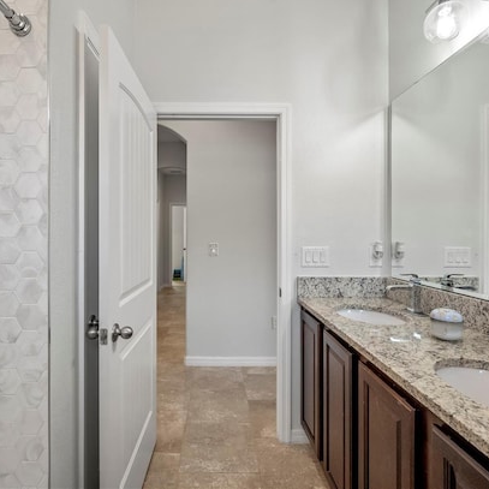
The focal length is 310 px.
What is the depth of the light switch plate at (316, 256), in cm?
190.5
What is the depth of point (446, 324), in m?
1.110
